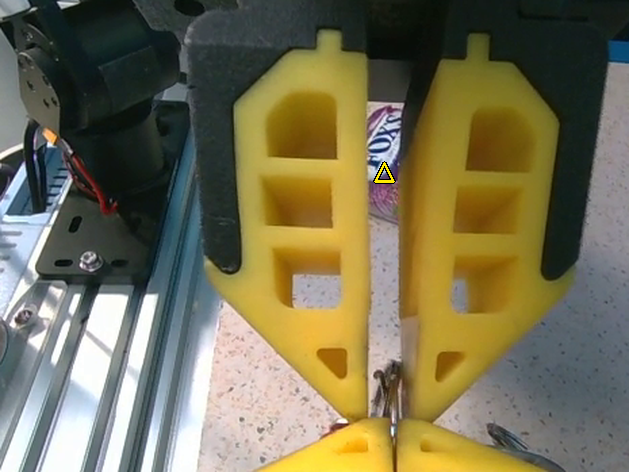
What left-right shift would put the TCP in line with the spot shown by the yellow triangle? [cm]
0.6 centimetres left.
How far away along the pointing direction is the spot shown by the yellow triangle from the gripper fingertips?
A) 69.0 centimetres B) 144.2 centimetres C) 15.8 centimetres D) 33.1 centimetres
D
